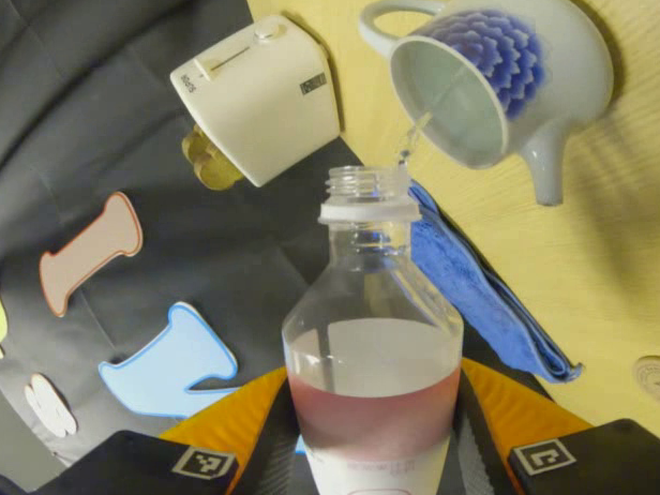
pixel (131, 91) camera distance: 0.498 metres
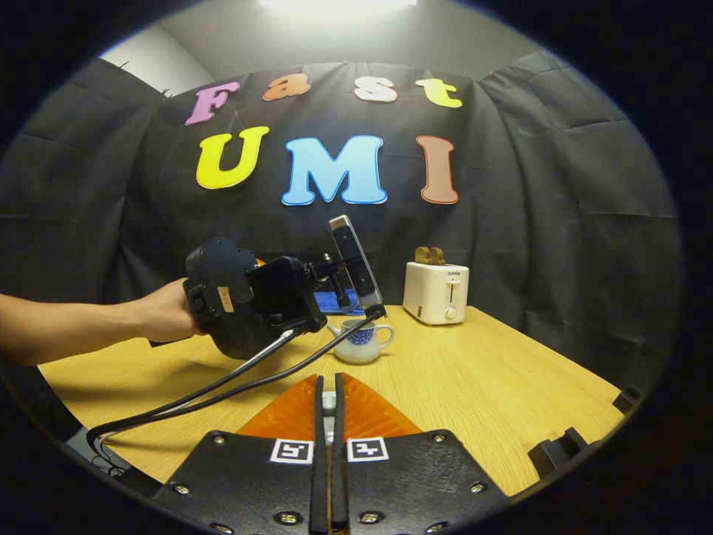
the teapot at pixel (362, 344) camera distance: 0.359 metres
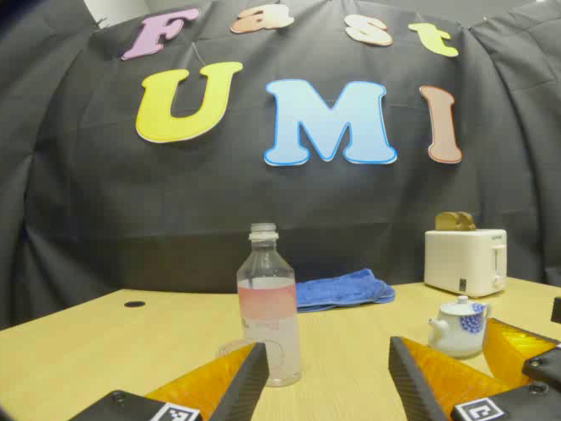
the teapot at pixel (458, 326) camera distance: 0.243 metres
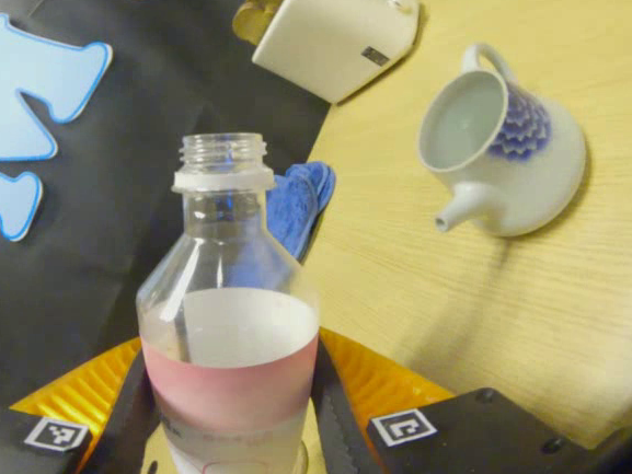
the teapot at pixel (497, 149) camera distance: 0.135 metres
